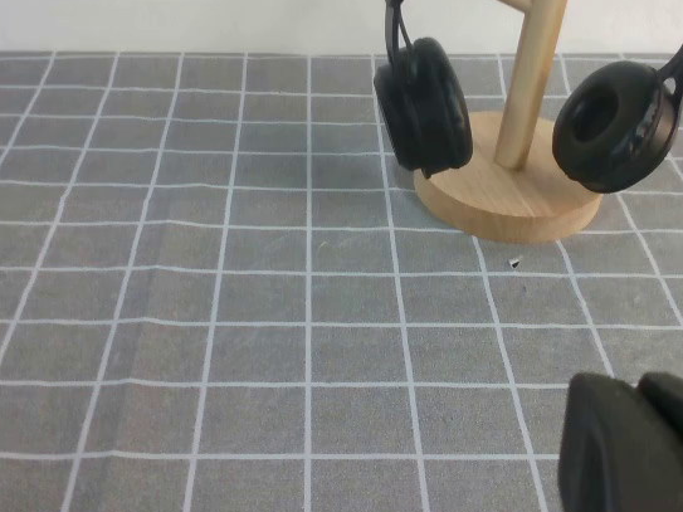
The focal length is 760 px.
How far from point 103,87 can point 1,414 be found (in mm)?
304

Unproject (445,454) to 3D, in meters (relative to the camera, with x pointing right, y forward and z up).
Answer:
(0.048, 0.348, -0.091)

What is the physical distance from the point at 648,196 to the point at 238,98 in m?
0.30

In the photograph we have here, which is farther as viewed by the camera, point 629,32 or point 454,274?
point 629,32

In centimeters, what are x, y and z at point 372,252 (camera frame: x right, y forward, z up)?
(1.9, 45.1, 0.2)

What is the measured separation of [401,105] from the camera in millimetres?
431

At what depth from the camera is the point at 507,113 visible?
45.6 cm

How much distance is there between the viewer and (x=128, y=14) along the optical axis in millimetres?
594

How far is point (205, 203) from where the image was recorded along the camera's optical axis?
481 mm

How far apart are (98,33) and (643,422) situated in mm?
588

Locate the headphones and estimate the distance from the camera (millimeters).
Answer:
(423,106), 426 millimeters

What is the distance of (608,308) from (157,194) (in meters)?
0.28

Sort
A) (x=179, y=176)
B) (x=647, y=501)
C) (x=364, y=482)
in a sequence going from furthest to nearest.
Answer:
(x=179, y=176) → (x=364, y=482) → (x=647, y=501)

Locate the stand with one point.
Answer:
(505, 201)

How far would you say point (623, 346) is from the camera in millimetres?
402

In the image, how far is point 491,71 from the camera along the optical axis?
0.60 m

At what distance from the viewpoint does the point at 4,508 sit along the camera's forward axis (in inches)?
12.69

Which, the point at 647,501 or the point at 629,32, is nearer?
the point at 647,501

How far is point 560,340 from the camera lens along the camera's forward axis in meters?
0.40
